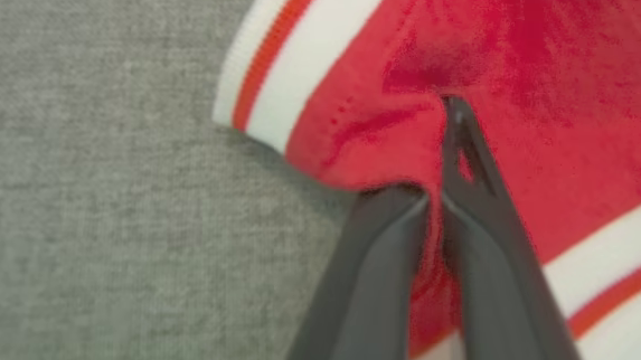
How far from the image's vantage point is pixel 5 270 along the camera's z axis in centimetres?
9.9

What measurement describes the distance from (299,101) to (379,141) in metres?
0.015

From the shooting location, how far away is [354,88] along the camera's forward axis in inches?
3.57

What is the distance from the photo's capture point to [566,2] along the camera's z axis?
0.101 metres

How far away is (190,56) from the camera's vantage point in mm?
111

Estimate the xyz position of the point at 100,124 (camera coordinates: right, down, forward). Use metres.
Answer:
(-0.039, -0.011, 0.106)

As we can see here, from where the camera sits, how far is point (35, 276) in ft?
0.323

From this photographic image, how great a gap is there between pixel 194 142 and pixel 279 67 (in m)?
0.022

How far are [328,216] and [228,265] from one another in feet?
0.059

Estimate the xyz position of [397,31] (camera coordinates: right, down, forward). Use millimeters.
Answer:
(13, -26, 91)

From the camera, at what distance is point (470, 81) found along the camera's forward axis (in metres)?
0.100

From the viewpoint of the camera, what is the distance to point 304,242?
99 mm

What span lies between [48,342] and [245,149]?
0.042 metres

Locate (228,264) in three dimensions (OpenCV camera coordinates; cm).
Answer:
(-1.5, 1.4, 9.8)

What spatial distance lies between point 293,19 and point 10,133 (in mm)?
55

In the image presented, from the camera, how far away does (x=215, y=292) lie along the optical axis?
97mm

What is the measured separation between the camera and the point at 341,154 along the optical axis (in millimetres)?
93

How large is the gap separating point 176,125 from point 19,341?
0.041 metres
